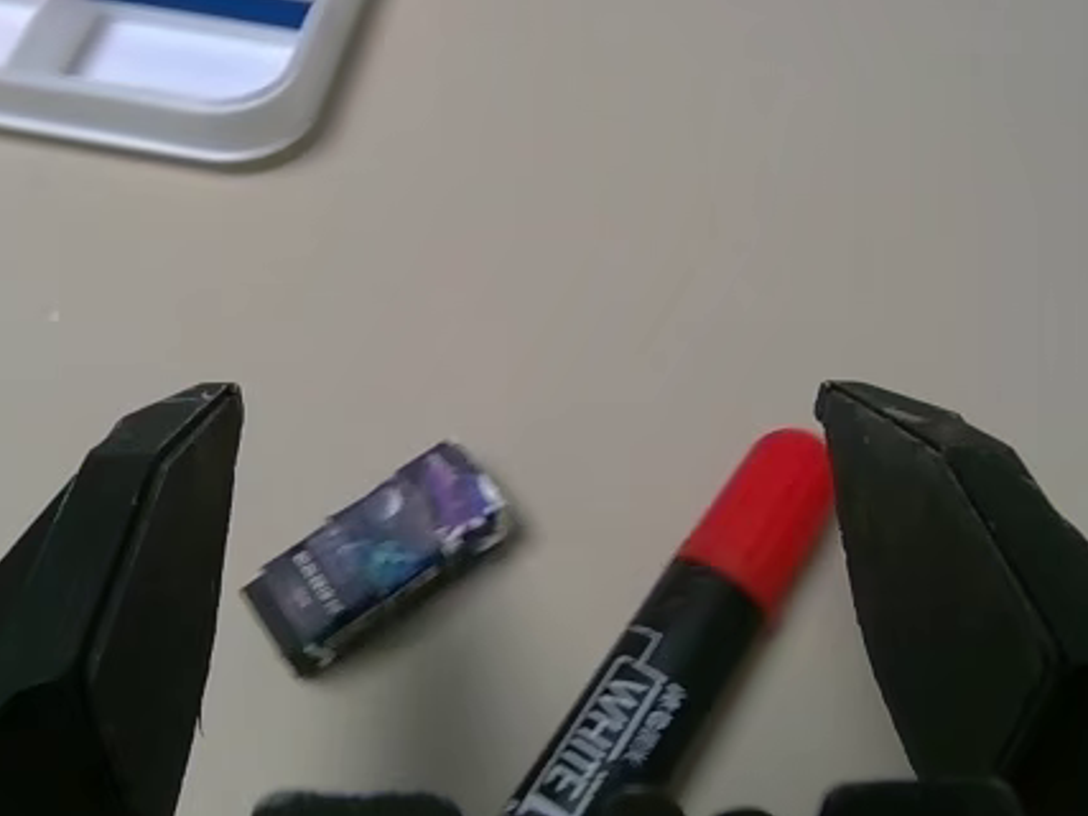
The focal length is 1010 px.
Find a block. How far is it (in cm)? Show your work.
Position in the image: (383, 554)
Edge pixels: (267, 633), (491, 477)
Span in the image = √((491 − 267)² + (633 − 477)²) = 273 px
True span ≈ 4.2 cm
Distance from the camera = focal length × true span ÷ span in the image = 1010 × 4.2 ÷ 273 = 15.5 cm
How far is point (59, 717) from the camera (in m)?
0.076
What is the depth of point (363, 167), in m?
0.212
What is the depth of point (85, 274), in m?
0.200
